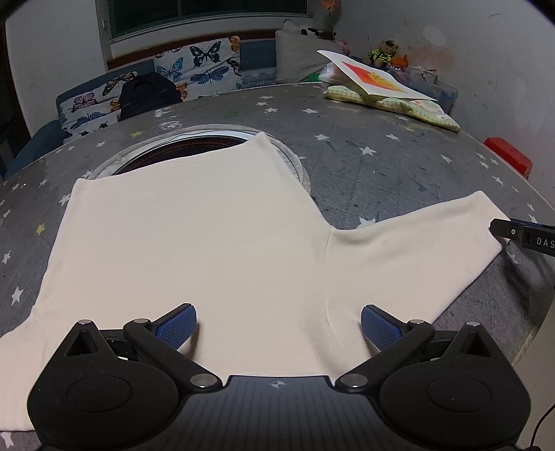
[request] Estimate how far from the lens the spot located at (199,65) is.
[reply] About 1.353 m.
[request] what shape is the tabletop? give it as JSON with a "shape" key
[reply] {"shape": "round"}
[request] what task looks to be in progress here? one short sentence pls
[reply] A cream long-sleeved top is being spread out or folded on a table.
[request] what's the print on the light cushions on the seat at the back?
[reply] butterflies
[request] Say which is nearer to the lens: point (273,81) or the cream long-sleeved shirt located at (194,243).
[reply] It looks like the cream long-sleeved shirt located at (194,243) is nearer.
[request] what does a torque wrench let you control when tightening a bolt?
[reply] how much torque is applied
